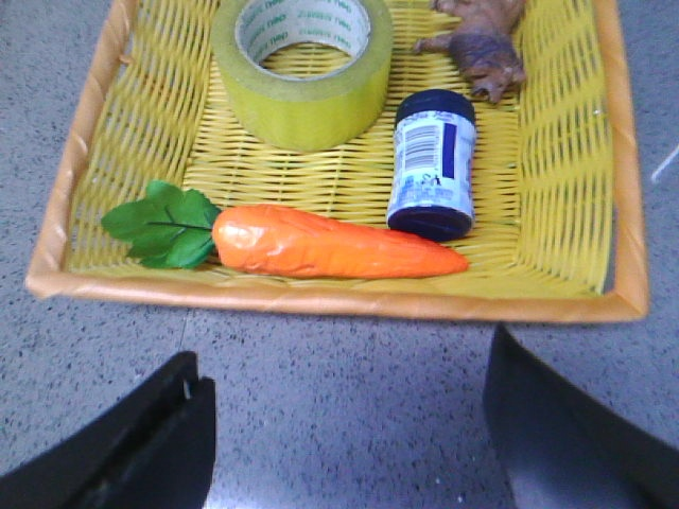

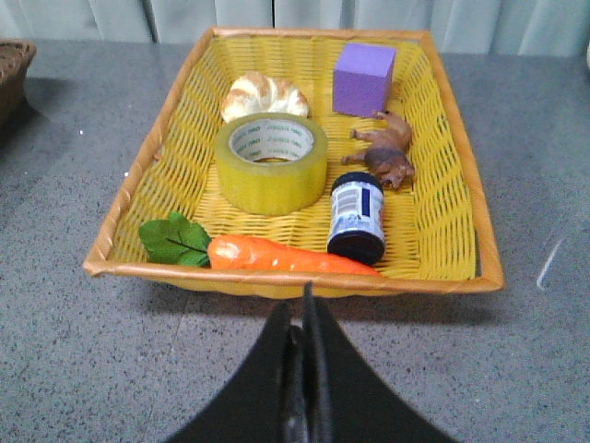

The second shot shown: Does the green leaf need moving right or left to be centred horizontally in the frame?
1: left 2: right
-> 2
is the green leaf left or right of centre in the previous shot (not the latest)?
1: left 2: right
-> 1
